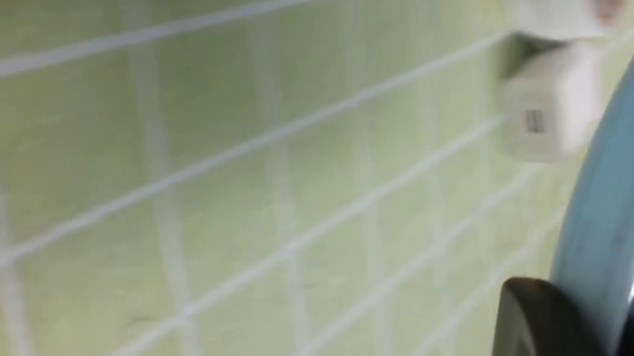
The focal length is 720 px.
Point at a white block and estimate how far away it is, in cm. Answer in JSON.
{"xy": [553, 103], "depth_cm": 34.8}
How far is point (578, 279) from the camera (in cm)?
10.1
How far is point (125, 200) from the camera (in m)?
0.19
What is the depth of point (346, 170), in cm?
26.3
